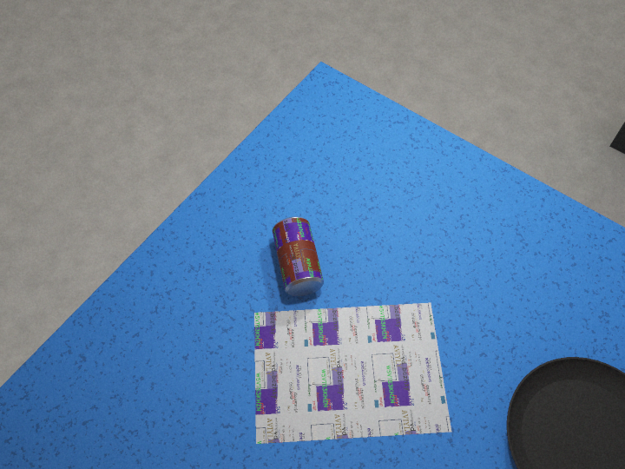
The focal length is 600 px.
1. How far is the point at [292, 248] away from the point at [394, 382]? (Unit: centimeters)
26.9
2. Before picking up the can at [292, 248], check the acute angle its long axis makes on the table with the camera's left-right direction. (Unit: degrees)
78
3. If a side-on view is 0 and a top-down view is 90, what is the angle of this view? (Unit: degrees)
62
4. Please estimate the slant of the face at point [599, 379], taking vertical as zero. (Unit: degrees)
59
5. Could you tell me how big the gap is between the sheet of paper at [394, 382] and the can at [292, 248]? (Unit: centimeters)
2.3
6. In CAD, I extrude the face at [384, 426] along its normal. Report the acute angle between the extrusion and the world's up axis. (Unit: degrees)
0
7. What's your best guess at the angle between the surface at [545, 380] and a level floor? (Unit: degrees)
28
